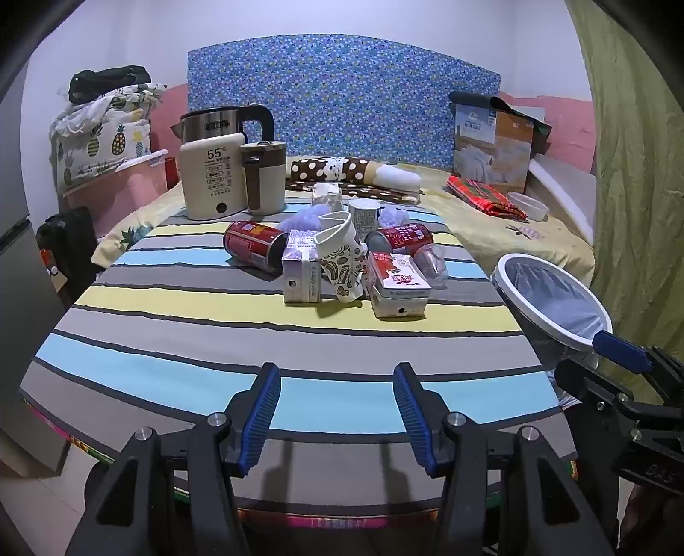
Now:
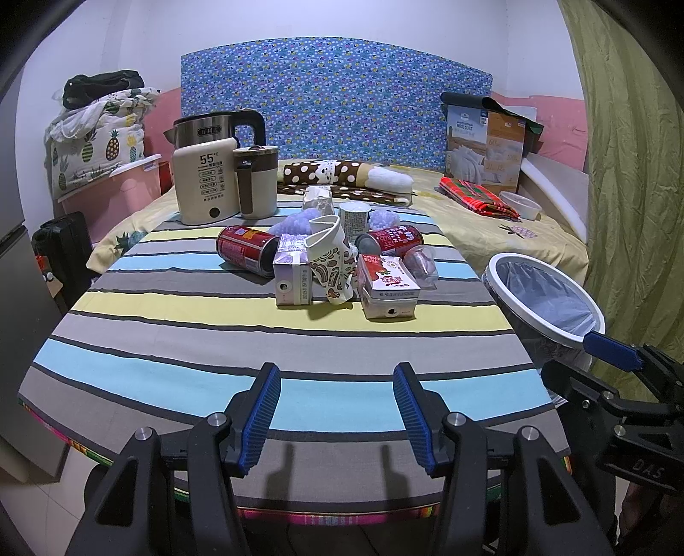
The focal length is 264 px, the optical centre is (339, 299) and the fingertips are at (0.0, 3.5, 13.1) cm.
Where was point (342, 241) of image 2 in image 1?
[353, 238]
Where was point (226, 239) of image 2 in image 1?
[233, 234]
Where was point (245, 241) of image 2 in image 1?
[253, 236]
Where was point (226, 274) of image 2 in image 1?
[233, 270]
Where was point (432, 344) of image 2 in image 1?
[442, 344]
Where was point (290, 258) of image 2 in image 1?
[299, 254]
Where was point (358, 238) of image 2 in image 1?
[368, 236]
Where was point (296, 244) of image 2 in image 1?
[305, 241]
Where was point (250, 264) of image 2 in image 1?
[257, 260]
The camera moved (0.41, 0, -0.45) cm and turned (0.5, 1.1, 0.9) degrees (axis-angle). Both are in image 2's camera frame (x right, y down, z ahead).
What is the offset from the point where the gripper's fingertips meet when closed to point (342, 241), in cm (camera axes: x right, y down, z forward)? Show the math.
In image 1: (353, 238)
Lens distortion: small
Corrected for the turn = (353, 238) rotated by (-0.5, -1.1, -0.9) degrees = (347, 240)
Parallax in x = 347 − 342 = 5 px, too small to triangulate
Estimated depth ≈ 24.0 cm
Right of the camera = (x − centre x) × depth / focal length = (342 − 339) × 24.0 / 264 = 0.3 cm
Down from the camera = (y − centre y) × depth / focal length = (241 − 299) × 24.0 / 264 = -5.3 cm
Offset = (right, down, depth) − fingertips = (0.3, -5.3, 24.0) − (0.0, 3.5, 13.1) = (0.3, -8.8, 10.9) cm
If I closed now, would that point be between the fingertips? no
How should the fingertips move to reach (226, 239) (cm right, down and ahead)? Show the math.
In image 1: (233, 234)
Lens distortion: small
Corrected for the turn = (233, 234) rotated by (-0.5, -1.1, -0.9) degrees = (226, 238)
Parallax in y = 238 − 239 = -1 px, too small to triangulate
Estimated depth ≈ 30.0 cm
Right of the camera ≈ -14.0 cm
Down from the camera ≈ -7.5 cm
Offset = (right, down, depth) − fingertips = (-14.0, -7.5, 30.0) − (0.0, 3.5, 13.1) = (-14.0, -11.0, 16.9) cm
If I closed now, would that point be between the fingertips? no
